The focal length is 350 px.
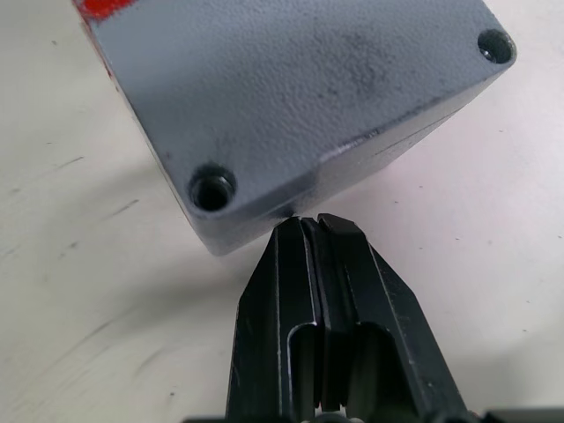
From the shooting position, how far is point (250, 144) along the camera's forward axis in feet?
0.198

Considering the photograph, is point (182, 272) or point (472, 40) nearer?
point (472, 40)

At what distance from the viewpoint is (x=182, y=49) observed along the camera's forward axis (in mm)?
63

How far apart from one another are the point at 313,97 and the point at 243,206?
2.4 centimetres

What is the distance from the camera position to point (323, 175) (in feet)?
0.226

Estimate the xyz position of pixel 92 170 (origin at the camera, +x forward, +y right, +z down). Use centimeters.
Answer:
(11.6, -6.2, -1.2)

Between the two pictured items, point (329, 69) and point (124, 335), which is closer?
point (329, 69)

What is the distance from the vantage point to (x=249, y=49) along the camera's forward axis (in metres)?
0.064

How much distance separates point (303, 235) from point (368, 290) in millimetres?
21

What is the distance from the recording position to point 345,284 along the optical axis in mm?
67

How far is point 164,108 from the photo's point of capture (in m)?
0.061

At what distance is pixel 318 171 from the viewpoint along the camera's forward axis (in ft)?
0.211

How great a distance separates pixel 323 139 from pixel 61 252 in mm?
92

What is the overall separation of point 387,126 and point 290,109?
0.018 metres

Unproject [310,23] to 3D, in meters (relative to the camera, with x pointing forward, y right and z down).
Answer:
(0.066, 0.006, -0.035)

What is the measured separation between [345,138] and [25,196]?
106mm

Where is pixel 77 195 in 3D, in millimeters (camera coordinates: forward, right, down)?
(113, -66, -4)

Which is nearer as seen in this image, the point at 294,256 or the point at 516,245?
the point at 294,256

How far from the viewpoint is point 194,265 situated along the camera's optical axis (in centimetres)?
10.8

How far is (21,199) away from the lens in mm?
111

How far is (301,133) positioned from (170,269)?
67mm
